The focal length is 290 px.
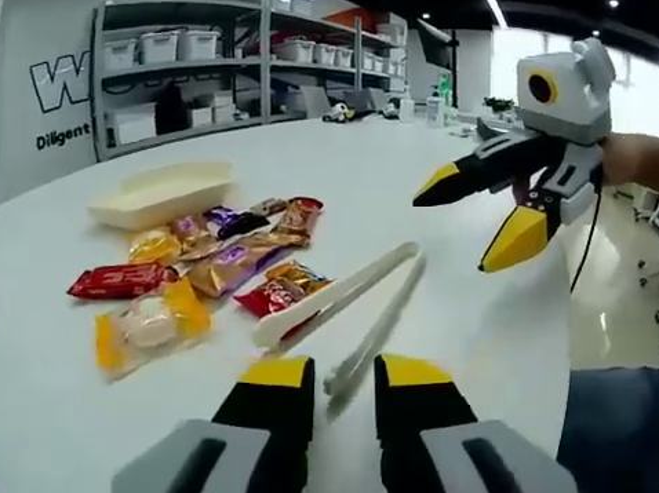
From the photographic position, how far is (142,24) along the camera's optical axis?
155.1 centimetres

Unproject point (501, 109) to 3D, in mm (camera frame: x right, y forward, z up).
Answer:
(2051, 2764, 1624)

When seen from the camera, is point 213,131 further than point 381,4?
No

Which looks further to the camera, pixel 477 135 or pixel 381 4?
pixel 381 4

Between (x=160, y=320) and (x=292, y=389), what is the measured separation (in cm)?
10.0

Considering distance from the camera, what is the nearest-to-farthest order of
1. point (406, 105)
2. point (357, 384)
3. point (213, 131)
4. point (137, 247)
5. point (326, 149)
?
point (357, 384), point (137, 247), point (326, 149), point (406, 105), point (213, 131)

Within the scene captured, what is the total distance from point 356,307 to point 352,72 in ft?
11.758

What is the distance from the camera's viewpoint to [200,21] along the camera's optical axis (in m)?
1.932

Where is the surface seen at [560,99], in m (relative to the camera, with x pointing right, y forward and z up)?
(0.165, 0.139, 0.103)

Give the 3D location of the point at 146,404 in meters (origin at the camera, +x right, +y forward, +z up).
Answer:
(-0.090, 0.106, -0.078)

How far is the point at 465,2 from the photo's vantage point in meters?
3.089

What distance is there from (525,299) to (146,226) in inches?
13.22

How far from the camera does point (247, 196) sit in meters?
0.363

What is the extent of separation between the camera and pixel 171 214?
0.869 feet

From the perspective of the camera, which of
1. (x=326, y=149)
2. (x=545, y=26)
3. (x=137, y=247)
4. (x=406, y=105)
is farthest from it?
(x=545, y=26)

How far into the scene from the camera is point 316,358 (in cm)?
14.2

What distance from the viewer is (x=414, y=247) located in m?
0.230

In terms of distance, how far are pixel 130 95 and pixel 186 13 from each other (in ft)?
2.858

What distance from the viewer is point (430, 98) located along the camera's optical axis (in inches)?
44.71

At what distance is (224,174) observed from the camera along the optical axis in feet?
1.287

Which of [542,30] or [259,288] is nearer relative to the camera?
[259,288]

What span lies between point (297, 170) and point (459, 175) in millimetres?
313

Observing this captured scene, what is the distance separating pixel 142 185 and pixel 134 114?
195.6cm
